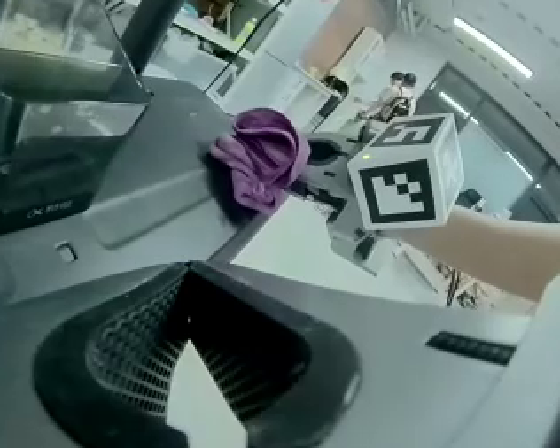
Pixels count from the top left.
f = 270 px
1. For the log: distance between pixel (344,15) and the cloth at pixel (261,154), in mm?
3825 millimeters
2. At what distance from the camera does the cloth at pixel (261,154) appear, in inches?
10.4 inches
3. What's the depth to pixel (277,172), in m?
0.256 meters
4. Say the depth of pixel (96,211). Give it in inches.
5.5 inches
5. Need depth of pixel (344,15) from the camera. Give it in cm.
293.7 centimeters
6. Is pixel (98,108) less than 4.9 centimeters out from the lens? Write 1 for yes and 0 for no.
0
